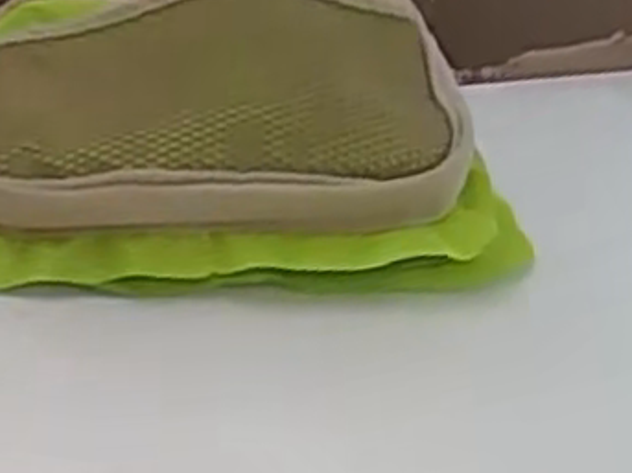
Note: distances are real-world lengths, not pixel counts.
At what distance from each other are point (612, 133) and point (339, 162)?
25.4 cm

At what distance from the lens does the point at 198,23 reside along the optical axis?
52.9 cm

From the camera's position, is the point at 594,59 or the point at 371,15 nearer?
the point at 371,15

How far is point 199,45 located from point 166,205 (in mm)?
100

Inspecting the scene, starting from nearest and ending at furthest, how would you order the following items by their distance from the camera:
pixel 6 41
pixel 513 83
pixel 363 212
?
1. pixel 363 212
2. pixel 6 41
3. pixel 513 83

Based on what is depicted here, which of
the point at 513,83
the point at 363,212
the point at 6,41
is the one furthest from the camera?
the point at 513,83

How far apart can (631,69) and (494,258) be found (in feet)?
0.917

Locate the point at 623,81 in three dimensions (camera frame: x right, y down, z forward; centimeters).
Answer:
(17.2, -8.7, 71.9)

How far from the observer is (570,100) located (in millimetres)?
702

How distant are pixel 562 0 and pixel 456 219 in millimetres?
399

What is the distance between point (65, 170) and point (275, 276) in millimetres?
87

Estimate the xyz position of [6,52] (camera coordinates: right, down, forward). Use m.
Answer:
(-0.131, -0.078, 0.524)

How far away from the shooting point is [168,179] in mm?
451

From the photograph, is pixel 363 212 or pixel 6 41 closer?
pixel 363 212

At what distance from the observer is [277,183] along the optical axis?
0.462 m

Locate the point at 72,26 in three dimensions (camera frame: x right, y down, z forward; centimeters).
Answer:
(-10.2, -8.8, 52.4)

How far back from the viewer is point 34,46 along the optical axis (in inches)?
20.70

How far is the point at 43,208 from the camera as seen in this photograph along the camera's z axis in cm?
45.4

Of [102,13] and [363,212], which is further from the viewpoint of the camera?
[102,13]

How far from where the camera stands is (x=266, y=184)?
1.511 feet

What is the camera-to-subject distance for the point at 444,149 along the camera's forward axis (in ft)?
1.598

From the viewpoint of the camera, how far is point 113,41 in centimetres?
52.8

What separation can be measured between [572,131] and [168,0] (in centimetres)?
25.3
